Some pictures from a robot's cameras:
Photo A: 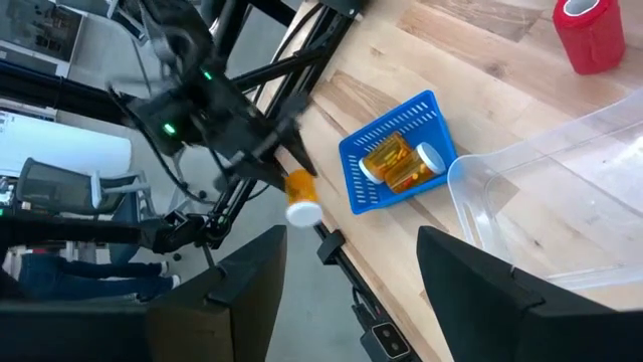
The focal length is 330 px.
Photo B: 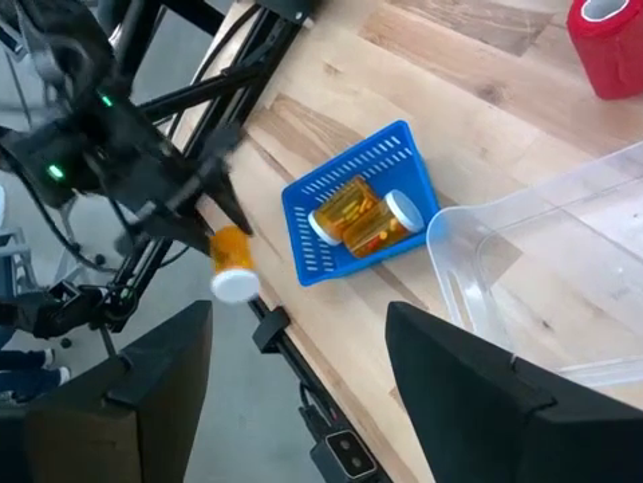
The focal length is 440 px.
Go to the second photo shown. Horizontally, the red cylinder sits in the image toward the right.
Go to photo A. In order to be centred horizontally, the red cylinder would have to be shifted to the left.
